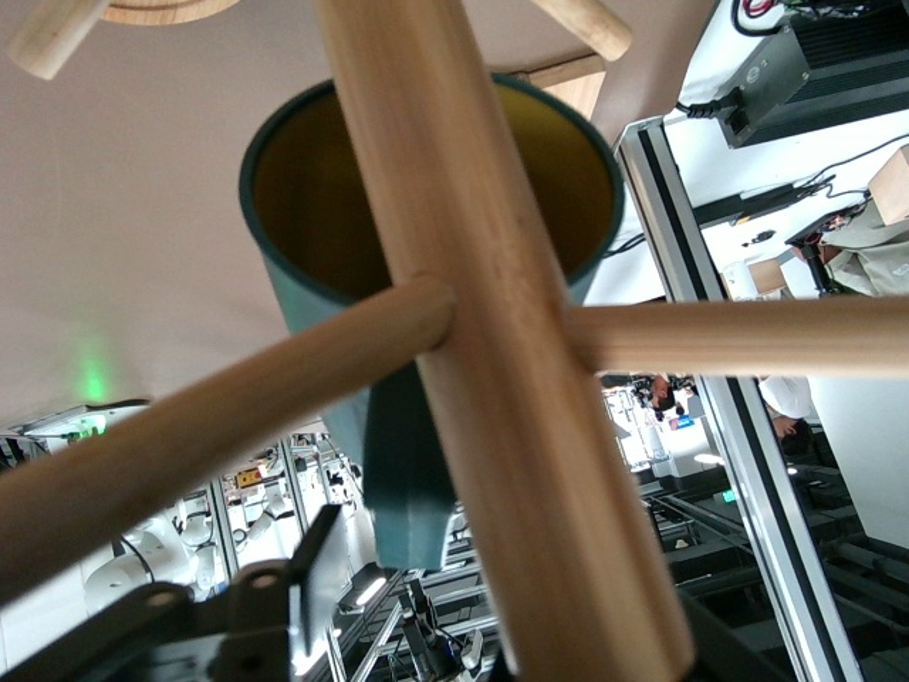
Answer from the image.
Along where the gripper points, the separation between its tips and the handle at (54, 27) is 6 centimetres.
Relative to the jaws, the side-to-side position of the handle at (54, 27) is 14 centimetres left.
